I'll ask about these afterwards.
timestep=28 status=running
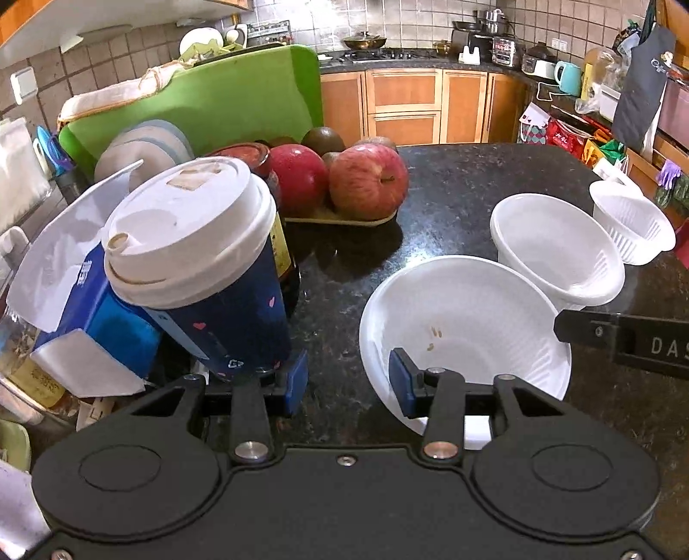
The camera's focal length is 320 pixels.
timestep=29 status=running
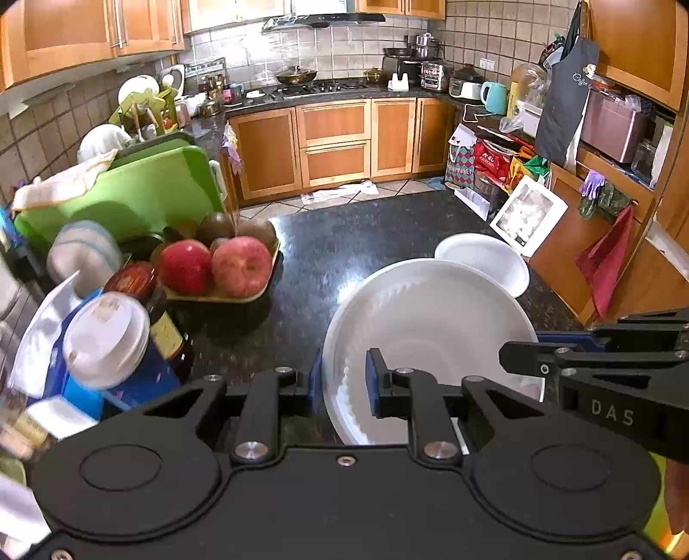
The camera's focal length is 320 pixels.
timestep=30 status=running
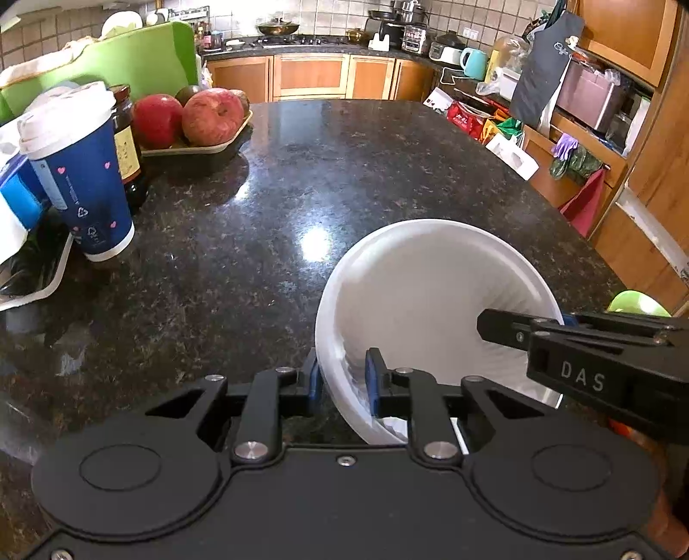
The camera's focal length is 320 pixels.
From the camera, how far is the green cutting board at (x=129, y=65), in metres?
0.341 m
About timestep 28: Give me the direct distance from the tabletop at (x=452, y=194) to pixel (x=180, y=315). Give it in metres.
0.352 m
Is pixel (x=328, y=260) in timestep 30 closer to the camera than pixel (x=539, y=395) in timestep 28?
no
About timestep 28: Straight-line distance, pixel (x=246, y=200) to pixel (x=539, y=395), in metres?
0.133 m
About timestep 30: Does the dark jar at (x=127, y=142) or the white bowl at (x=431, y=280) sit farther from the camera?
the dark jar
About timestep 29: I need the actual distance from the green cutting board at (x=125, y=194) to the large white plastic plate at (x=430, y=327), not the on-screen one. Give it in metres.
0.510 m
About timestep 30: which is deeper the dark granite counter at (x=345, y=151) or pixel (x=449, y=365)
the dark granite counter at (x=345, y=151)
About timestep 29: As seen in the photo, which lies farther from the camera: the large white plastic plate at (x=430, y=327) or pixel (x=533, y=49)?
pixel (x=533, y=49)
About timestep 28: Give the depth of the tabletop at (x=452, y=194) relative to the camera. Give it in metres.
0.384 m
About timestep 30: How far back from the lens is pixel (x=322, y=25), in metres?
2.270 m
